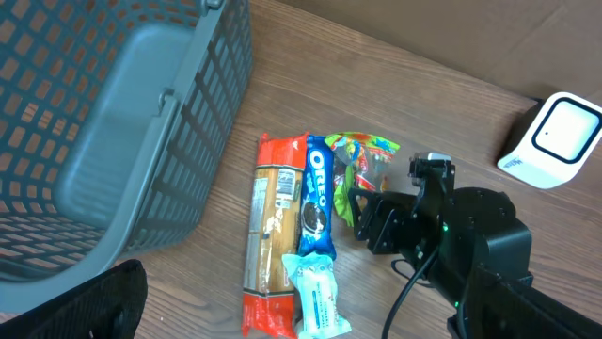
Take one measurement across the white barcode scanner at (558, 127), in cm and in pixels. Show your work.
Physical size ≈ 14.2 cm
Edge pixels: (531, 184), (575, 95)
Size in pixels = √((575 - 531)² + (184 - 95)²) = 99 px
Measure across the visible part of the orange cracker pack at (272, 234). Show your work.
Physical size ≈ 7.0 cm
Edge pixels: (249, 233), (297, 236)
Size in pixels = √((297 - 249)² + (236 - 233)²) = 48 px
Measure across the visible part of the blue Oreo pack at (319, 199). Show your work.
Physical size ≈ 17.9 cm
Edge pixels: (316, 251), (323, 137)
Size in pixels = √((323 - 316)² + (251 - 137)²) = 114 px
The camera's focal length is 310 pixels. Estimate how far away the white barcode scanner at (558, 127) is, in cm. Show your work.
Depth = focal length × physical size / size in pixels = 310 × 14.2 / 99 = 44.5 cm
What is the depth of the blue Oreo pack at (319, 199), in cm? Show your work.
Depth = focal length × physical size / size in pixels = 310 × 17.9 / 114 = 48.7 cm
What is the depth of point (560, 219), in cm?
48.7
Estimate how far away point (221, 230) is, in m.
0.482
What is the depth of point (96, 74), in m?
0.495
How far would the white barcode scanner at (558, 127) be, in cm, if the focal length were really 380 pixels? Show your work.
Depth = focal length × physical size / size in pixels = 380 × 14.2 / 99 = 54.5 cm
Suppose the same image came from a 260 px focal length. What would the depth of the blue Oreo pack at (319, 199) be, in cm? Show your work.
Depth = focal length × physical size / size in pixels = 260 × 17.9 / 114 = 40.8 cm
